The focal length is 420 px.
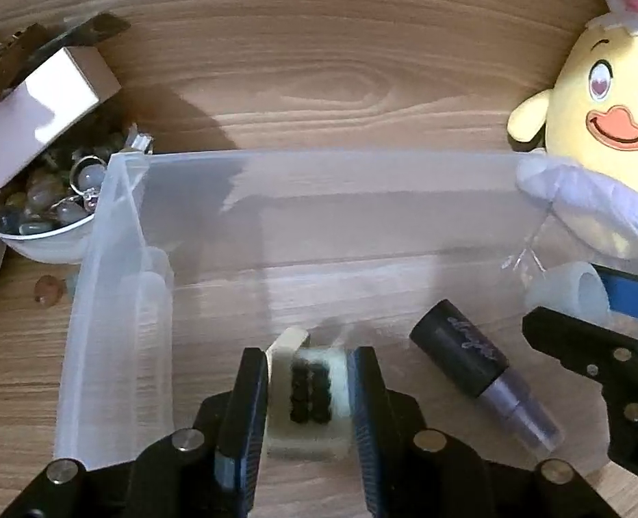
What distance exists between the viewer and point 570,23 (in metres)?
0.26

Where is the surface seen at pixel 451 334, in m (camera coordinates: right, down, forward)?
(0.059, 0.034, 0.179)

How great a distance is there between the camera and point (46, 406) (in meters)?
0.16

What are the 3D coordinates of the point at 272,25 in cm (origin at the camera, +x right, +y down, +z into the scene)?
(-2.8, -14.3, 22.8)

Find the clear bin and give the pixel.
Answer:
(106,292)

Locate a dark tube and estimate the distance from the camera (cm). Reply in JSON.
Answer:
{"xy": [482, 374], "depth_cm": 17.1}

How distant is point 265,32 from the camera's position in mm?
230

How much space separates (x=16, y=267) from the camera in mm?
212

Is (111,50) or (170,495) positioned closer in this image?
(170,495)

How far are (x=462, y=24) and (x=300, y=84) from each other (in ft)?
0.41

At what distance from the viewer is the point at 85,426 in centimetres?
9.5

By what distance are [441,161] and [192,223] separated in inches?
5.02

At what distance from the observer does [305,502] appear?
15.2cm

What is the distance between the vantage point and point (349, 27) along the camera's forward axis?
9.46 inches

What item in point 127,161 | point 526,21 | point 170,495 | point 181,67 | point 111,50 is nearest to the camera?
point 170,495

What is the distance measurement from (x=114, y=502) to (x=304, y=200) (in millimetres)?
162

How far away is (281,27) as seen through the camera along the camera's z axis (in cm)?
23.0

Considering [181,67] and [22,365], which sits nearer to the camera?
[22,365]

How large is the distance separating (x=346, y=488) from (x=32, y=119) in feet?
0.71

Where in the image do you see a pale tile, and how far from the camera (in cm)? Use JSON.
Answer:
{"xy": [311, 402], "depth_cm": 11.7}
